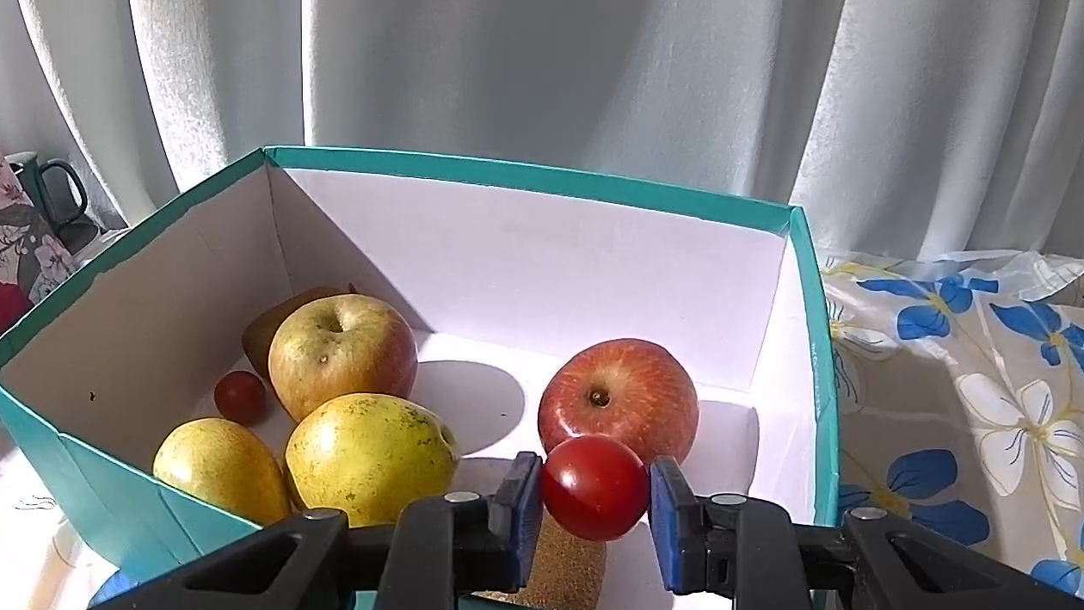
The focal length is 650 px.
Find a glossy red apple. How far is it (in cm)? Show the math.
Position in the image: (624, 389)
Edges: (545, 390), (698, 408)
Size in pixels = √((698 - 545)² + (408 - 390)²) = 154 px
Actual size ≈ 6.3 cm
Distance = focal length · actual size / size in pixels = 650 · 6.3 / 154 = 26.6 cm
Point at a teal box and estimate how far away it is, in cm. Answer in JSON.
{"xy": [508, 268], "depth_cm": 32.1}
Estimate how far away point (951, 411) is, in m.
0.32
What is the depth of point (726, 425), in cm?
30.8
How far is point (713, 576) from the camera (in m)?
0.09
